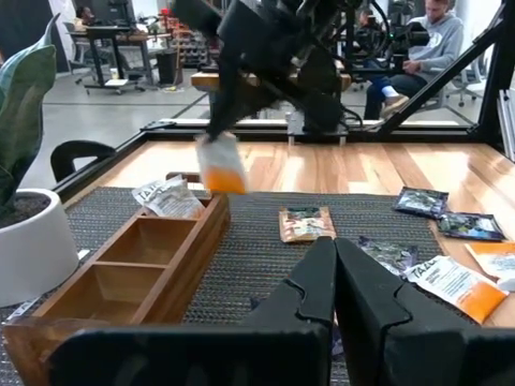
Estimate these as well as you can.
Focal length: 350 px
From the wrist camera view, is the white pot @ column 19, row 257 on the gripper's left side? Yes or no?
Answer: Yes.
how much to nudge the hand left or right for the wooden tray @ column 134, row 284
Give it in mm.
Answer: left 165
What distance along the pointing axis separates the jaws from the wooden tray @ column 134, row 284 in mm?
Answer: 165
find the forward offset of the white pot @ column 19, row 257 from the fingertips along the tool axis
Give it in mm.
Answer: 168
